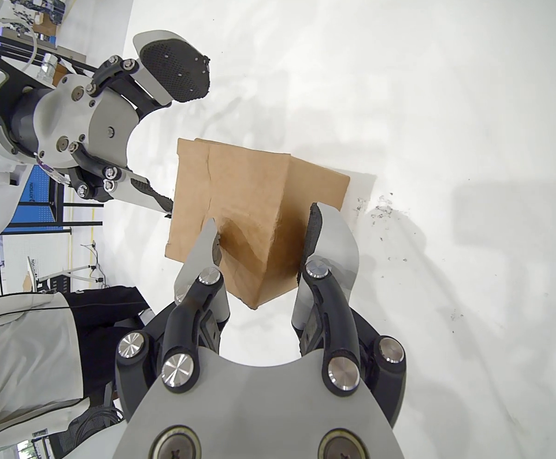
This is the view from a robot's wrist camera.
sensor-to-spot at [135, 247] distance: 41.0 centimetres
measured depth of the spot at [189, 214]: 13.5 centimetres
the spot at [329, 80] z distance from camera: 16.9 centimetres
